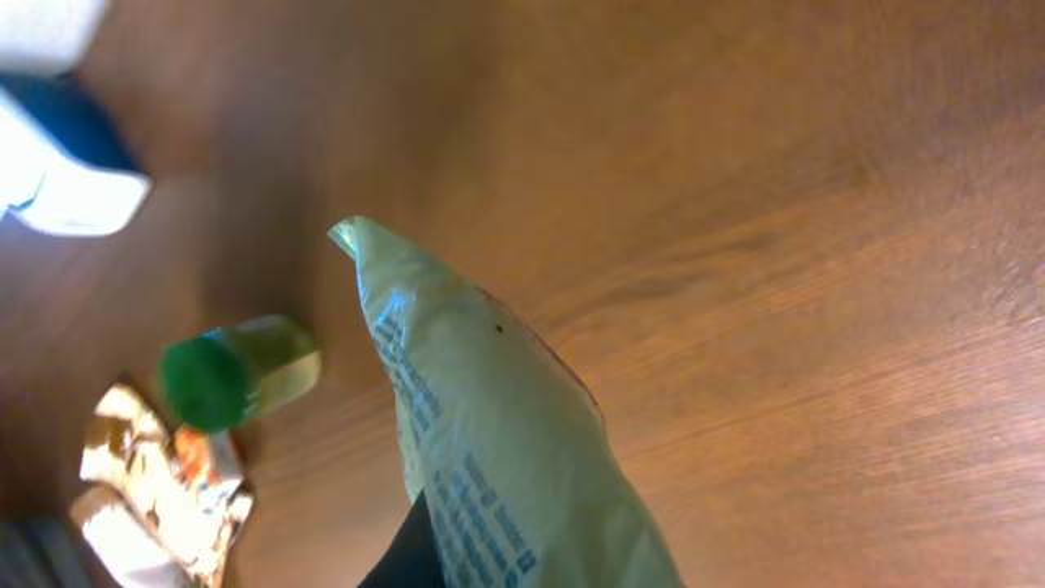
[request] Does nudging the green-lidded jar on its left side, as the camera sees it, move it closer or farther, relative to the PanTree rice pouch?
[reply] closer
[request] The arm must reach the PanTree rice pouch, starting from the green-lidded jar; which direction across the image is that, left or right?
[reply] right
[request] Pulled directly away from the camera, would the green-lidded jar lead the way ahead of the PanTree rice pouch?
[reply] yes
